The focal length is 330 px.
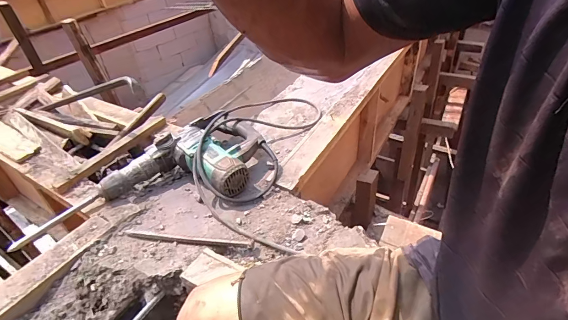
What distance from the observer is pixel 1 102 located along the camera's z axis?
3.788 feet

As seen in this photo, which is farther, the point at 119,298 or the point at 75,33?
the point at 75,33

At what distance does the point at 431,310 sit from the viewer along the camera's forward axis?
1.246ft

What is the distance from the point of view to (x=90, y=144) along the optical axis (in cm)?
98.1

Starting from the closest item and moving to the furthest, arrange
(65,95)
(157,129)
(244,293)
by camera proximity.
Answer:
(244,293) → (157,129) → (65,95)

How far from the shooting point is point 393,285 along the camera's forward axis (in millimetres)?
416

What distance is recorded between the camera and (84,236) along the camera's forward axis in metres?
0.657

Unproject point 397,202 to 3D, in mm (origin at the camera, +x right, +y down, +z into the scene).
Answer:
(726, 270, 2114)

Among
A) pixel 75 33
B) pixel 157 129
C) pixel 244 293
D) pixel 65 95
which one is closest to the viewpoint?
pixel 244 293

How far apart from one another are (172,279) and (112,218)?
0.666 feet

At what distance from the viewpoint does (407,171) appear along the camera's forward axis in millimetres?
1745

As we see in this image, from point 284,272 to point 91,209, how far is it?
50.2 centimetres

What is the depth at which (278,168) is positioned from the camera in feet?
2.560

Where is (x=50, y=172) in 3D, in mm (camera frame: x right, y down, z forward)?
(-581, 31, 825)

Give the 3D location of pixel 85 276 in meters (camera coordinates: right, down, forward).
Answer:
(-0.364, 0.214, 0.610)

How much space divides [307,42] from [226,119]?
0.585 meters

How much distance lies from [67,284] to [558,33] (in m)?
0.750

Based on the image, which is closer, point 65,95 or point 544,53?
point 544,53

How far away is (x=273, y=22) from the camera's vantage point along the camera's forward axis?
0.256 m

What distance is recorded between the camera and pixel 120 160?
920 millimetres

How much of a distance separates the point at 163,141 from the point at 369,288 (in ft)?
1.816

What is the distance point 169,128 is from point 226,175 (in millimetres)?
350

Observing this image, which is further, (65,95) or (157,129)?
(65,95)
